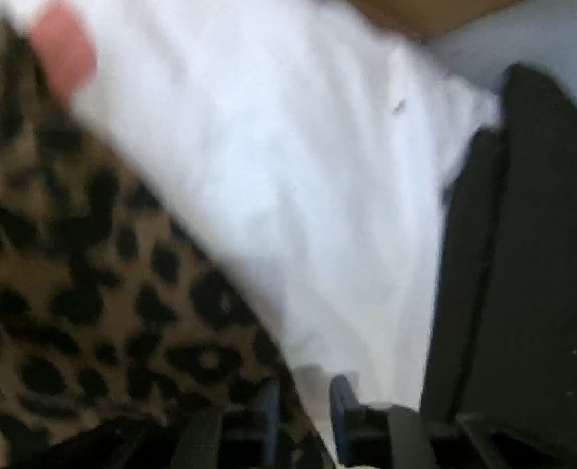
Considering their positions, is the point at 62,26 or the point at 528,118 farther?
the point at 528,118

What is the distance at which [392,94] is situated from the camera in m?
0.205

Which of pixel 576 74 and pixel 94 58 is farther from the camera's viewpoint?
pixel 576 74

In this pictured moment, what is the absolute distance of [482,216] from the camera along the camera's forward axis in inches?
8.10

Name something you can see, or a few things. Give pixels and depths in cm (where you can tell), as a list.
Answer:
- folded black fleece garment (536, 257): 21.6 cm
- white bedding (283, 169): 18.7 cm
- tan leopard-print garment (20, 285)

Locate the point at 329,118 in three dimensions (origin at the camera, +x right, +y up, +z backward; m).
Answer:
(0.019, 0.055, -0.194)

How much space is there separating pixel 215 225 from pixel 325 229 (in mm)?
51

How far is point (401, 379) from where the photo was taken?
0.204 metres

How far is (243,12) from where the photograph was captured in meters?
0.181

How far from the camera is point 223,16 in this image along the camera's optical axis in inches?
7.02

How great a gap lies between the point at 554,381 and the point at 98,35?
32.0 cm

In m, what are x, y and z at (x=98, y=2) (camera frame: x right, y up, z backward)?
(-0.087, 0.108, -0.158)

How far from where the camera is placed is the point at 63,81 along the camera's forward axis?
0.499 ft

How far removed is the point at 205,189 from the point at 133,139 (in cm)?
3.8

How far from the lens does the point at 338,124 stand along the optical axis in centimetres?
19.6

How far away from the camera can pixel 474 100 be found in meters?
0.224

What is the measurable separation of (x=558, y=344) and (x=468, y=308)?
93mm
